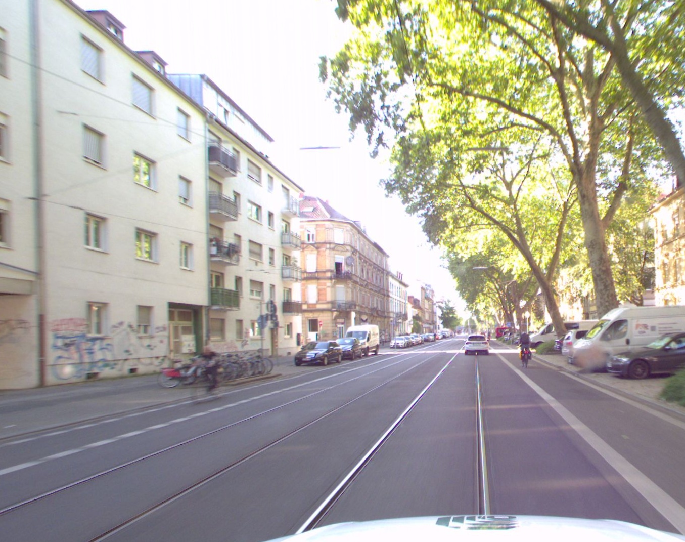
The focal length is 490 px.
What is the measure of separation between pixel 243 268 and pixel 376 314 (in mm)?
42280

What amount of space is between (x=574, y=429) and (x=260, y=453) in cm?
458

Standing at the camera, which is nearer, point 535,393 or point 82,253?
point 535,393

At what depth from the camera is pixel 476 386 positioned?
13255 mm

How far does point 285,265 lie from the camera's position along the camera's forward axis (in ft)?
135

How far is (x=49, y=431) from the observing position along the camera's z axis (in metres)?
11.5

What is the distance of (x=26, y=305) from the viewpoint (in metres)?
20.1

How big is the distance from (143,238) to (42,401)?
1100cm

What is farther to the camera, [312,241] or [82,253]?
[312,241]

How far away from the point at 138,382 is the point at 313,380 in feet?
22.6

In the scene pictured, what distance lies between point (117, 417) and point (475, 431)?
909cm

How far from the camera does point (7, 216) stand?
19771 mm

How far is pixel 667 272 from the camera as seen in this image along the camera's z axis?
3782 cm

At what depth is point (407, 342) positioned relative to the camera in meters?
62.3

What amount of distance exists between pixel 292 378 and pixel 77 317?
801 cm

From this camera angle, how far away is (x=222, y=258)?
32819 millimetres

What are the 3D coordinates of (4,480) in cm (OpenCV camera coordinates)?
(-383, 250, 679)

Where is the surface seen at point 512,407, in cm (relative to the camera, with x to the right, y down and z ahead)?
(340, 267, 912)

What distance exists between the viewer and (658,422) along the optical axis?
7.04 meters

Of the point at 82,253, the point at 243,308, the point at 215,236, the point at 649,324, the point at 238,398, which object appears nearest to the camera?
the point at 238,398

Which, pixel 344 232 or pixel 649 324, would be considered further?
pixel 344 232

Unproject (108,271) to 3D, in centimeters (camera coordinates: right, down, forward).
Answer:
(-902, 19, 2342)

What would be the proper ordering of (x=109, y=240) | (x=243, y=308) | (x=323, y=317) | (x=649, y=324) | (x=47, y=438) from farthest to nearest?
(x=323, y=317) > (x=243, y=308) > (x=109, y=240) > (x=649, y=324) > (x=47, y=438)
